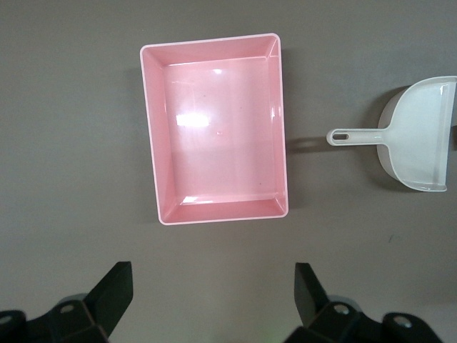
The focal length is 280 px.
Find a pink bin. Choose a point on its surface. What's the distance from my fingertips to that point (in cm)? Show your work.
Where the fingertips would meet: at (213, 279), depth: about 16.4 cm
Pink bin: at (213, 91), depth: about 58.0 cm
Ahead = object depth - fingertip depth = 58.0 - 16.4 = 41.6 cm
Right of the fingertips: about -2.7 cm
Down from the fingertips: about -23.7 cm
Distance = sqrt(ahead^2 + right^2 + down^2) = sqrt(41.6^2 + (-2.7)^2 + (-23.7)^2) = 48.0 cm
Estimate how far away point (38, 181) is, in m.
0.61
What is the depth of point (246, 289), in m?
0.64
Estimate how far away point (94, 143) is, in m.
0.60
